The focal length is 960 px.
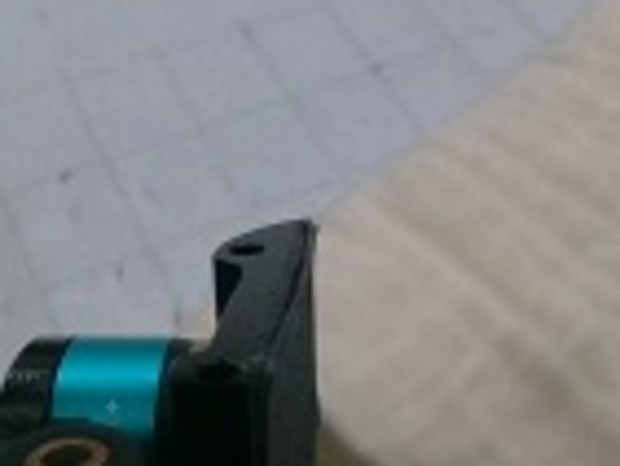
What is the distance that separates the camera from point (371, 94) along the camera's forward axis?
198 millimetres

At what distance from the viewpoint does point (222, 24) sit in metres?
0.211

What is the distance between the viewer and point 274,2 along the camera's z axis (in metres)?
0.215

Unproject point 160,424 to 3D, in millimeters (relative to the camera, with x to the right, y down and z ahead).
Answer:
(-12, 15, 78)

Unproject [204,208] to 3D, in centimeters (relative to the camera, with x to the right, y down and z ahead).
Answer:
(-1.9, -0.4, 17.9)

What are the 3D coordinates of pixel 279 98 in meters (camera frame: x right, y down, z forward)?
(-0.006, -0.027, 0.197)

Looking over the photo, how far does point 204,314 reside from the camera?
157 mm

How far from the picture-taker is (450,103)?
19.7 centimetres

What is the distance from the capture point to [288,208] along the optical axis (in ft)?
0.588

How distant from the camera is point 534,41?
8.25 inches

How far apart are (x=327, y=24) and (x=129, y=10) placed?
43 millimetres

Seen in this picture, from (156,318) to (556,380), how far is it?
0.067m

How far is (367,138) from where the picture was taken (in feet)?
0.625

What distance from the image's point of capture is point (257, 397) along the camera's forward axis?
7.1 cm
